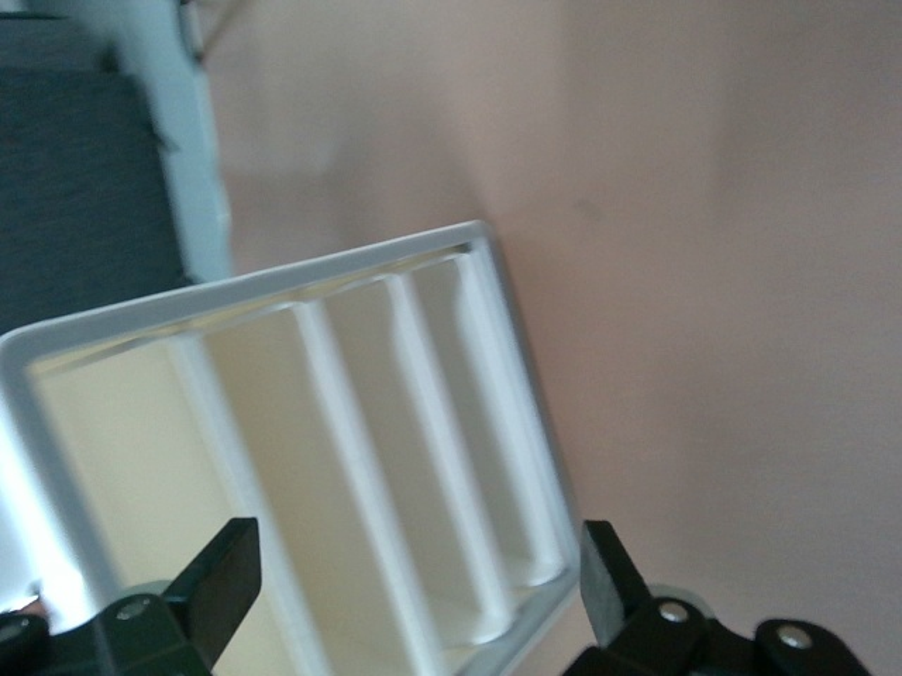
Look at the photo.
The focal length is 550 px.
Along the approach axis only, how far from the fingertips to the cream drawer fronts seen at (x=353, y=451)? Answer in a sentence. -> Ignoring sideways offset, the cream drawer fronts seen at (x=353, y=451) is ahead of the fingertips along the approach axis by 138 mm.
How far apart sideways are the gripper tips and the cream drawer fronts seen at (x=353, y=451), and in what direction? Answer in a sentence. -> The left/right displacement of the cream drawer fronts seen at (x=353, y=451) relative to the tool tip is 47 mm left.
